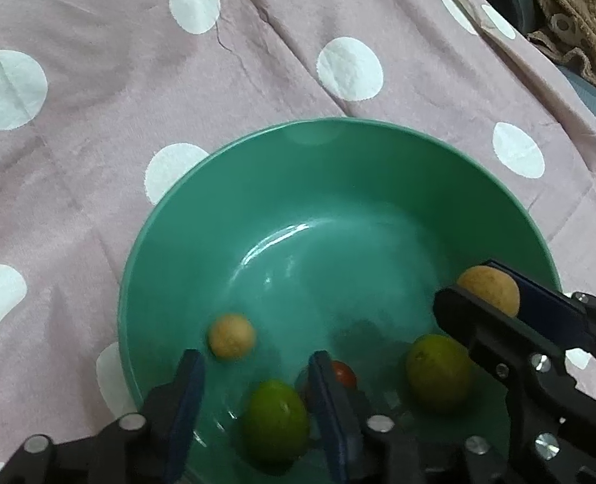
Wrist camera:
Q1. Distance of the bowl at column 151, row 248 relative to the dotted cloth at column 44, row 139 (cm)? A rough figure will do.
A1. 18 centimetres

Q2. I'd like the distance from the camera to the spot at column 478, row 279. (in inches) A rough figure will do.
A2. 4 inches

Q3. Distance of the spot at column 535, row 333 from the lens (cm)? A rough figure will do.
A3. 8 centimetres

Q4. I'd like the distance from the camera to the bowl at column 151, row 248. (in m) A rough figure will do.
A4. 0.14 metres

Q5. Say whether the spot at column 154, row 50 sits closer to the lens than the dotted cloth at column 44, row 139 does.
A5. No

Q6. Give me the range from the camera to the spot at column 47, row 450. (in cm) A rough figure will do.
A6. 5 centimetres

